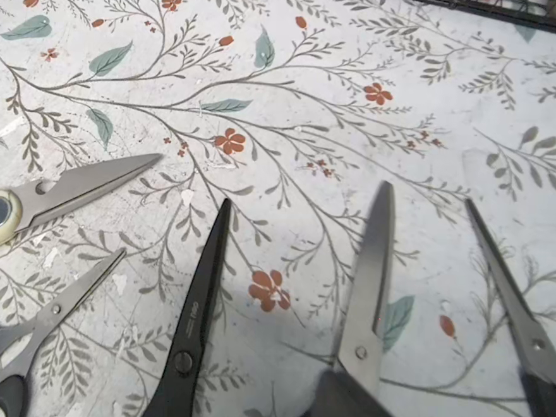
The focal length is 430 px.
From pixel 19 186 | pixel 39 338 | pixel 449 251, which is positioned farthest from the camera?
pixel 449 251

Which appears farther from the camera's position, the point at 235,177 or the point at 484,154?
the point at 484,154

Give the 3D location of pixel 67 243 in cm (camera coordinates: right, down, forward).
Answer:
(-10.5, 1.7, 19.8)

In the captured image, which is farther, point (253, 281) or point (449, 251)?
point (449, 251)

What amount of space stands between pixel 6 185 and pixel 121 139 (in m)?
0.07

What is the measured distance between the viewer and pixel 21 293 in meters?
0.18

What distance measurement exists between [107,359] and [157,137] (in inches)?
4.30

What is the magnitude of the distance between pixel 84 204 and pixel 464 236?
7.44 inches

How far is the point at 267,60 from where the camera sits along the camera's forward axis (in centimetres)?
26.2

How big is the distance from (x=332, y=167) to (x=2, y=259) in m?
0.18

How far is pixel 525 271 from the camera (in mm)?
242

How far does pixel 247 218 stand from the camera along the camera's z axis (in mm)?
223

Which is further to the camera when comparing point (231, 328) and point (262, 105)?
point (262, 105)

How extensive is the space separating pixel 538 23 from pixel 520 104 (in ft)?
0.20

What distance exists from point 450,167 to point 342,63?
7.9cm

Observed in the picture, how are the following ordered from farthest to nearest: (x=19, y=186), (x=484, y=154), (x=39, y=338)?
(x=484, y=154)
(x=19, y=186)
(x=39, y=338)

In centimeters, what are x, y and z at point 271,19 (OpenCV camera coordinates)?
(-0.4, -11.5, 27.5)

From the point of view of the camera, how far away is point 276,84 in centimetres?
25.7

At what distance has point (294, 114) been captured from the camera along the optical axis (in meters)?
0.25

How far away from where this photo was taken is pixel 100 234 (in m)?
0.20

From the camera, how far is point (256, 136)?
9.49 inches

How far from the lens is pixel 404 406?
208 millimetres

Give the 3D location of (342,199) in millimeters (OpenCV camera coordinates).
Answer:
(30, -6, 237)
